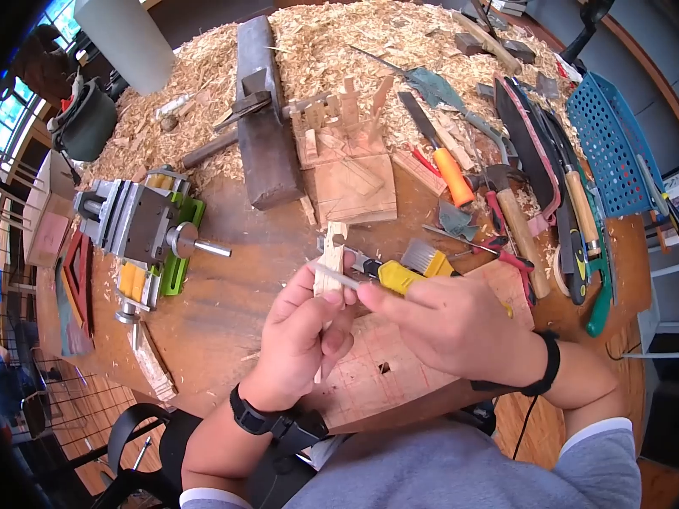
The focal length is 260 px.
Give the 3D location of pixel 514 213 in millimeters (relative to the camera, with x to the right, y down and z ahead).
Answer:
(223, -54, 277)

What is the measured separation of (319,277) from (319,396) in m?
0.149

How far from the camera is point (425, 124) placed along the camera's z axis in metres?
0.313

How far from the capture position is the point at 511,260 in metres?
0.264

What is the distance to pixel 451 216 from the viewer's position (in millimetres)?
283

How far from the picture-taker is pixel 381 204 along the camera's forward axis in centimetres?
29.7

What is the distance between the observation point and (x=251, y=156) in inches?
11.09

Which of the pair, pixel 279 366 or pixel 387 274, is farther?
pixel 387 274

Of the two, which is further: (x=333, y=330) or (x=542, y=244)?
(x=542, y=244)

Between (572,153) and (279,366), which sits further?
(572,153)

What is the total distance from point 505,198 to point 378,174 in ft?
0.556

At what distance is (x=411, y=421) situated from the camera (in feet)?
0.878

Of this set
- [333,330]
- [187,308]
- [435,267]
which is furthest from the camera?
[187,308]

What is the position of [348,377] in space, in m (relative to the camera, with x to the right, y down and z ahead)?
(0.008, 0.137, 0.268)

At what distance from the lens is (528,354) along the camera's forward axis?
0.174 meters

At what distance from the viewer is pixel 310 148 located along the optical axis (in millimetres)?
288

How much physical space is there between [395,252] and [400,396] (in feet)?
0.556

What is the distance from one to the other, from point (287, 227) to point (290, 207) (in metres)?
0.025

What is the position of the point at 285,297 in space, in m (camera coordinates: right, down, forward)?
(-0.046, 0.036, 0.218)

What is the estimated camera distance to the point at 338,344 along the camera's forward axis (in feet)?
0.683

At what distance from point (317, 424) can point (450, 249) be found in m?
0.243

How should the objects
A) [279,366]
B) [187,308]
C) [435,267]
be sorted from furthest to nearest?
1. [187,308]
2. [435,267]
3. [279,366]

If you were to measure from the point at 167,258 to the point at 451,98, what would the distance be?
46.3cm
